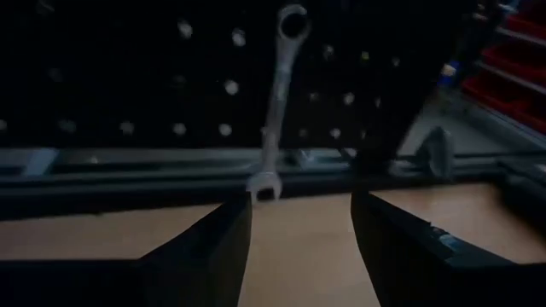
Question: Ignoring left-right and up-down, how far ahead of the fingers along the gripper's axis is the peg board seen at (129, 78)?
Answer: Approximately 7.7cm

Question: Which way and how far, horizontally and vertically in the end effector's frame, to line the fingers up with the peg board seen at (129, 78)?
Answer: Left 10.0cm and up 4.3cm

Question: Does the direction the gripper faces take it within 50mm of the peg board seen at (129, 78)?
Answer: No

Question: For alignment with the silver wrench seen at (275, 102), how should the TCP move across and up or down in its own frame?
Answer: Left 1.0cm and up 2.3cm

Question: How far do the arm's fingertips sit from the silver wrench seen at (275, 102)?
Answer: Approximately 11.2cm

